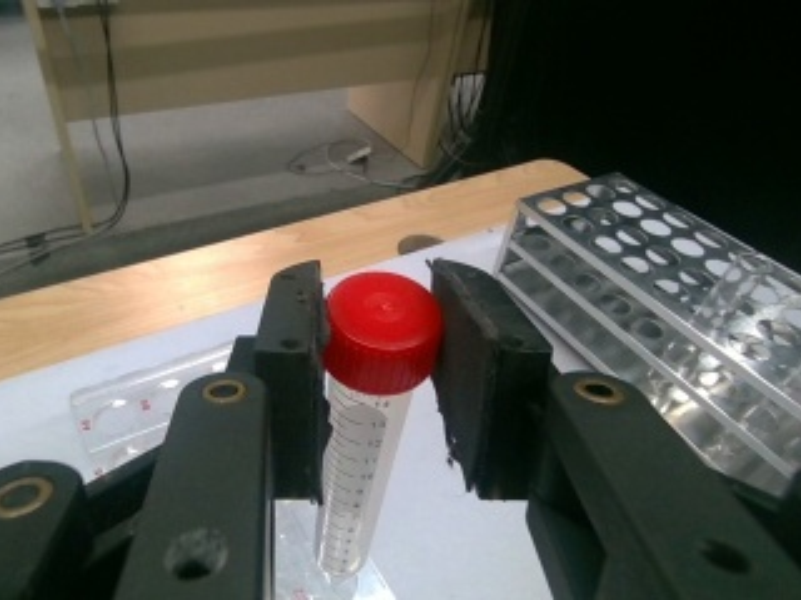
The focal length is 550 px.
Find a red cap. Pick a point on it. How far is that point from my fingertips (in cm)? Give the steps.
Where the fingertips would meet: at (368, 309), depth ≈ 11.2 cm
Red cap: at (384, 316), depth ≈ 10.1 cm
Ahead = object depth - fingertip depth = 10.1 - 11.2 = -1.1 cm
Right of the fingertips ≈ 0.2 cm
Down from the fingertips ≈ 0.1 cm
Total distance = √(ahead² + right² + down²) = √((-1.1)² + 0.2² + 0.1²) = 1.1 cm
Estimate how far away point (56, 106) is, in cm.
131.3
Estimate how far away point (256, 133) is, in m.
2.095
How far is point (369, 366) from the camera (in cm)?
9.6
